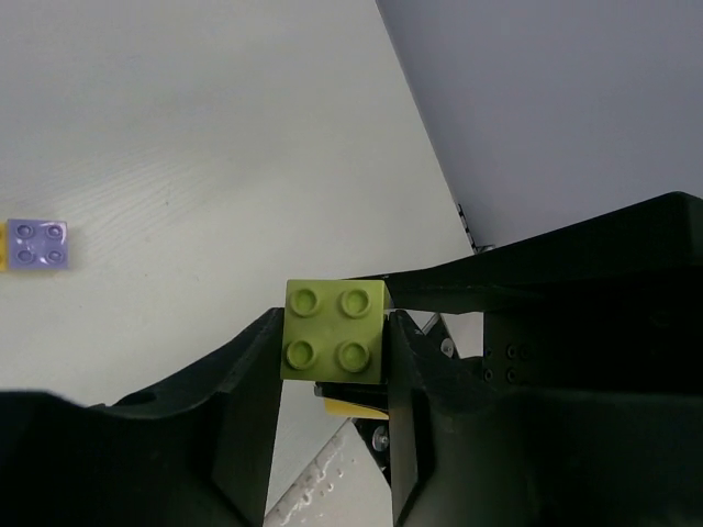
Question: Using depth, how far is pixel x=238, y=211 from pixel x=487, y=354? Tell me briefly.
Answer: Estimated: 280mm.

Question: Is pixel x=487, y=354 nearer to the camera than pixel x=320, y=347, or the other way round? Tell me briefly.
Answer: It's pixel x=320, y=347.

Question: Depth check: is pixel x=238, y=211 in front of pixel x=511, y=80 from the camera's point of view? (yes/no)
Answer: Yes.

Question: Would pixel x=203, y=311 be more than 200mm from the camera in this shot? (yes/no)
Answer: Yes.

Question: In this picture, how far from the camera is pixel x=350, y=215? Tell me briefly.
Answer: 500mm.

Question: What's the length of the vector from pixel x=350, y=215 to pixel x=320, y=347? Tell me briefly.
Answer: I get 378mm.

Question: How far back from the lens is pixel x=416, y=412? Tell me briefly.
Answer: 65mm from the camera.

